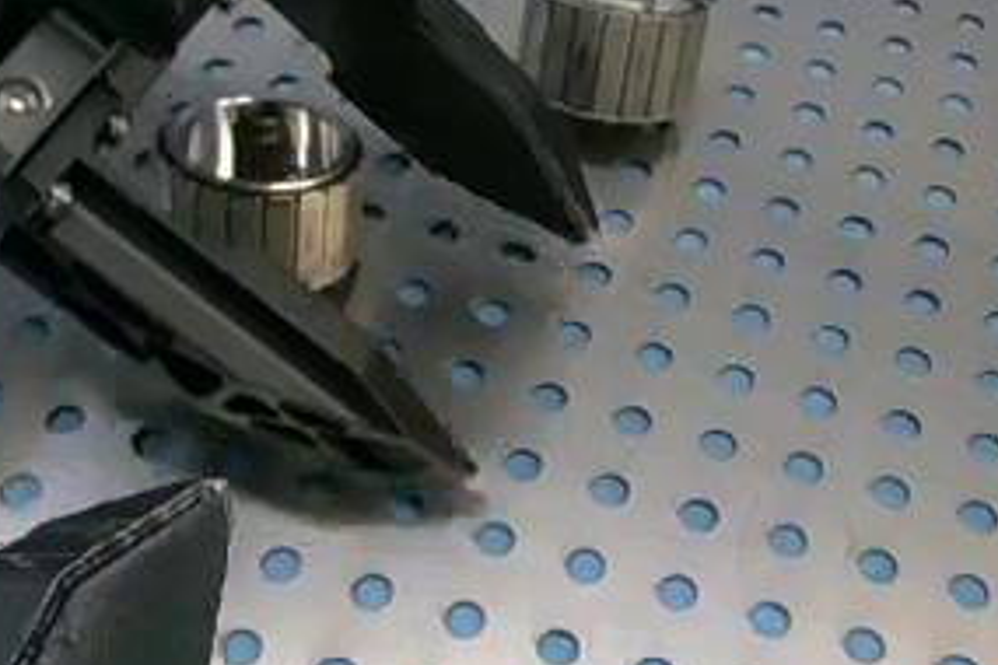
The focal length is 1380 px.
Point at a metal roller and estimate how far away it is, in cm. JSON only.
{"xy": [614, 36], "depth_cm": 25.2}
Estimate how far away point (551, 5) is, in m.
0.256
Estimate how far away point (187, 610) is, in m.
0.094
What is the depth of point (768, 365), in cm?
23.8
